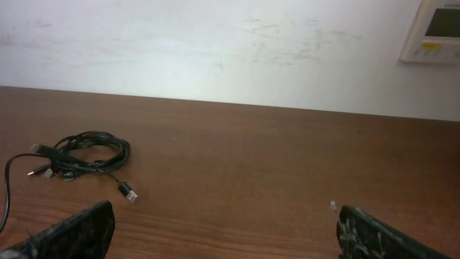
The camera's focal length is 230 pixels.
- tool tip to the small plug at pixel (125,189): 28 centimeters
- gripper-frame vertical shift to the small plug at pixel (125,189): down 14 centimeters
